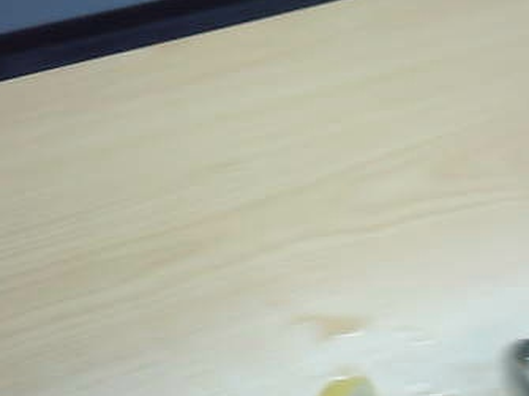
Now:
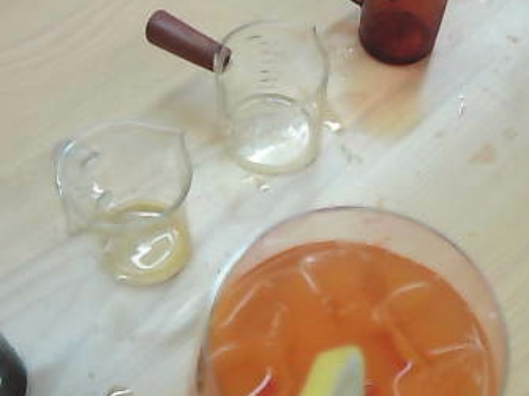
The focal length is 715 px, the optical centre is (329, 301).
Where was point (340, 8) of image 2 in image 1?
out of view
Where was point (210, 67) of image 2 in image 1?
out of view
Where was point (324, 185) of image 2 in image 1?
out of view
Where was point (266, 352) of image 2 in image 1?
out of view
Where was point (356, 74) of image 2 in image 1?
out of view
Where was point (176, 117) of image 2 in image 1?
out of view
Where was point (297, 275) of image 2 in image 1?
out of view
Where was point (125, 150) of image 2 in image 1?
out of view
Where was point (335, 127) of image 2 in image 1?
out of view
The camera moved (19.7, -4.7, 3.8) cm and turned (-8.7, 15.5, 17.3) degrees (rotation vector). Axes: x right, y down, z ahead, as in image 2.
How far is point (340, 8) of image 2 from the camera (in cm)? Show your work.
In image 1: out of view, so can't triangulate
Estimated depth ≈ 47.1 cm
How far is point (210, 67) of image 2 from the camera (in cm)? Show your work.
In image 1: out of view, so can't triangulate
Estimated depth ≈ 39.2 cm
